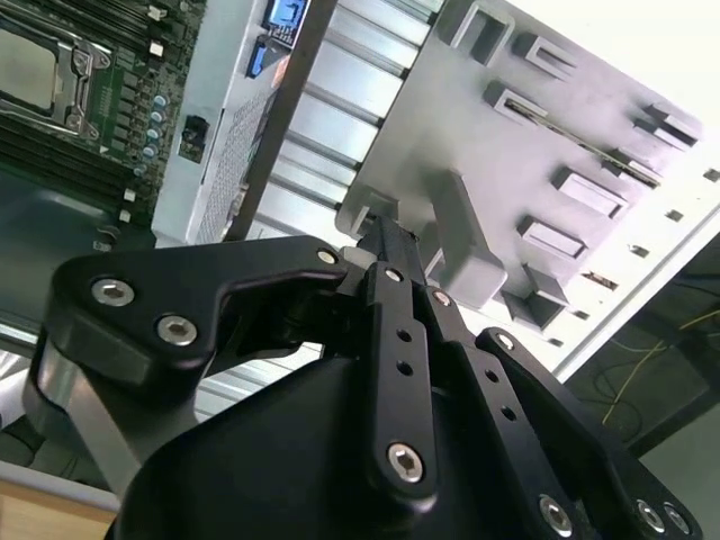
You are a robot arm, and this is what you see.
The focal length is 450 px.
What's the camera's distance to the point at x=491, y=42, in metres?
0.277
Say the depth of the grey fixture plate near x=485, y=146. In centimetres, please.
34.3
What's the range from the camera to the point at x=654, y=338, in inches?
58.4
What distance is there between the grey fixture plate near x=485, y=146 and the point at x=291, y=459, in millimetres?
321
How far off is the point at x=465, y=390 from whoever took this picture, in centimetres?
9.3
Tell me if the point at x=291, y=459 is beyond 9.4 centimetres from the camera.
No.
